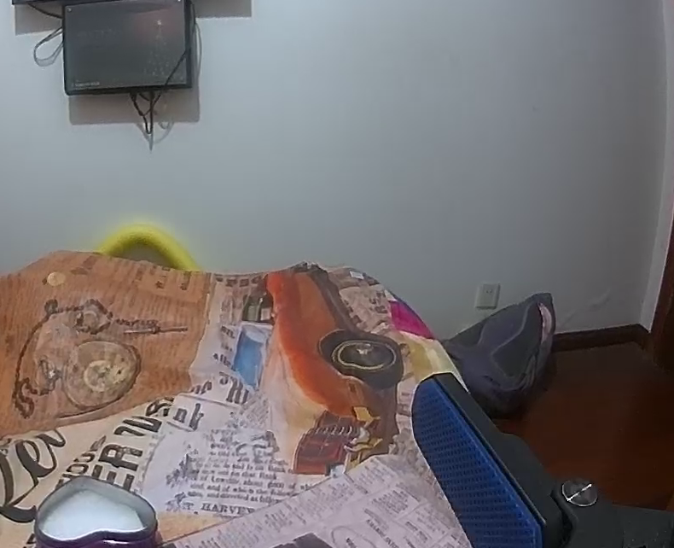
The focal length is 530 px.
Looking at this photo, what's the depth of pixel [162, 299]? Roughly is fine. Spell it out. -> Ninety-four centimetres.
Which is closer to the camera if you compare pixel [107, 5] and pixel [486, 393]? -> Pixel [107, 5].
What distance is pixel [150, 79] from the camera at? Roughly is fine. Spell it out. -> One hundred thirty-eight centimetres.
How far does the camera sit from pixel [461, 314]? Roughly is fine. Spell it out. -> One hundred ninety-one centimetres.
